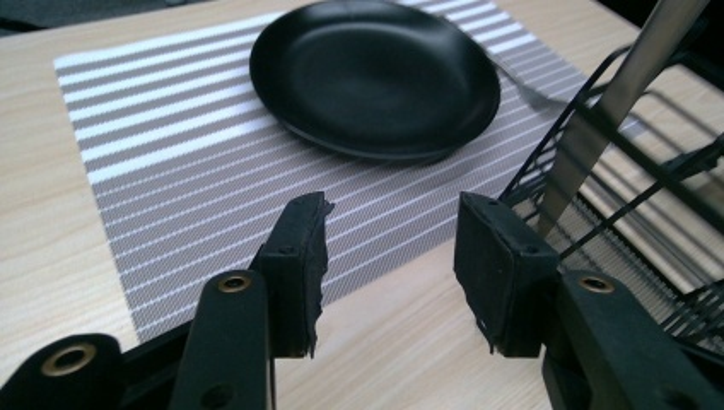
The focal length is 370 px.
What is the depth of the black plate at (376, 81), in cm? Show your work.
Physical size ≈ 20.4 cm
Edge pixels: (251, 80), (497, 80)
Apparent size = 497 - 251 = 246 px
Depth = focal length * physical size / apparent size = 370 * 20.4 / 246 = 30.7 cm
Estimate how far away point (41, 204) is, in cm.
24.0
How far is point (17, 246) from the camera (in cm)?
22.3
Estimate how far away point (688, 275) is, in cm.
26.3
